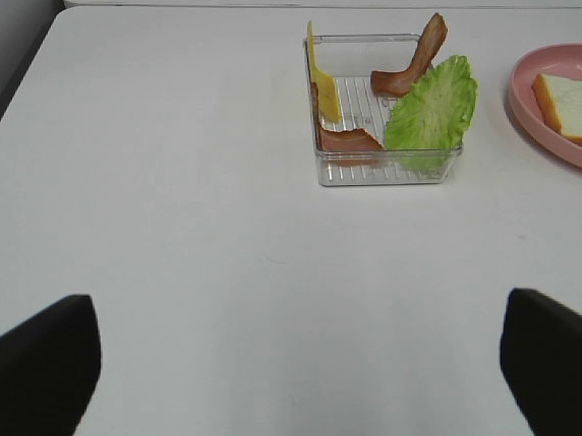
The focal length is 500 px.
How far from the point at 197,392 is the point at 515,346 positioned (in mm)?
280

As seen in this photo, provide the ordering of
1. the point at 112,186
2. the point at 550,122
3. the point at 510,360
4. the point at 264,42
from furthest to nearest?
the point at 264,42, the point at 550,122, the point at 112,186, the point at 510,360

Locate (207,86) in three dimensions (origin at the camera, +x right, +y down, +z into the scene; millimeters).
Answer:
(-95, -149, 566)

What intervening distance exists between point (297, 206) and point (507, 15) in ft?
1.462

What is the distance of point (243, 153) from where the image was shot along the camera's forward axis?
50.1cm

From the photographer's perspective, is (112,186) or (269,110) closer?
(112,186)

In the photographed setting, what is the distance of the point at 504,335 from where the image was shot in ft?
0.402

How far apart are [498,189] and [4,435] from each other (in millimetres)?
465

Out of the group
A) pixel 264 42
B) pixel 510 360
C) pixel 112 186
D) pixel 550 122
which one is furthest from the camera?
pixel 264 42

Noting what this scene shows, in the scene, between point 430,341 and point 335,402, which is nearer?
point 335,402

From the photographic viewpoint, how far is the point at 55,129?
51.8cm

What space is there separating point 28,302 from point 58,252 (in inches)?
1.84

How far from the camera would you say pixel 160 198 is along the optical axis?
0.463 metres

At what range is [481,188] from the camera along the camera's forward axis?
0.478 metres

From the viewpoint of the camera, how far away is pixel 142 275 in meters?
0.412

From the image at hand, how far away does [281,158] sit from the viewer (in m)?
0.499

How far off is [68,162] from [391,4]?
47.0cm

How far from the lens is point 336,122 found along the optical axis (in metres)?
0.531

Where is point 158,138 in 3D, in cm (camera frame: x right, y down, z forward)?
(-13.5, -8.1, 51.2)

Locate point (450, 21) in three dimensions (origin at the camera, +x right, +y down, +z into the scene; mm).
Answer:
(213, -263, 661)

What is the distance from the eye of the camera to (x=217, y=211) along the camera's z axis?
455 millimetres

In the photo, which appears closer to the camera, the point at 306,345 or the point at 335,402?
the point at 335,402

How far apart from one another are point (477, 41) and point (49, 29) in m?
0.572
